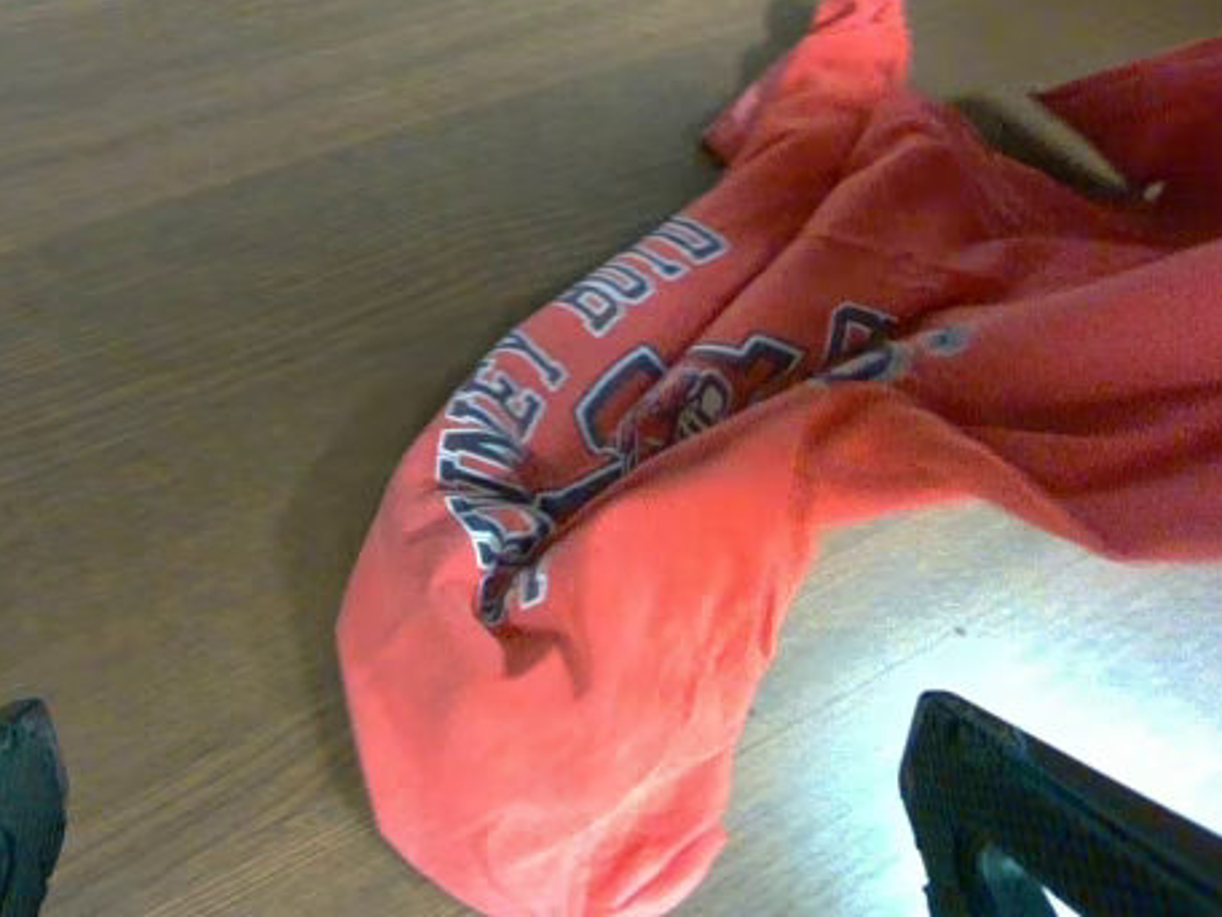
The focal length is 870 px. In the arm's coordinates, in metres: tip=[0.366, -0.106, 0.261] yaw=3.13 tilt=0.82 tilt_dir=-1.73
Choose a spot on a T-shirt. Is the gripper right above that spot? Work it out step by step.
T-shirt: at (623, 652)
Where the gripper would land: (386, 754)
Offset right in the picture ≈ 0.078 m
Offset up in the picture ≈ 0.034 m
Picture right, in the arm's axes = (cos(yaw), sin(yaw)) = (cos(3.13), sin(3.13)) = (-1.000, 0.012)
Picture up, in the arm's axes = (-sin(yaw), cos(yaw)) = (-0.012, -1.000)
Move = offset right × picture right + offset up × picture up = 0.078 × (-1.000, 0.012) + 0.034 × (-0.012, -1.000) = (-0.078, -0.033) m
Goal = tip + move = (0.366, -0.106) + (-0.078, -0.033) = (0.288, -0.139) m
Distance to move = √((-0.078)² + (-0.033)²) = 0.085 m
Lined up (within 0.02 m)? 0.085 ≥ 0.02, so no
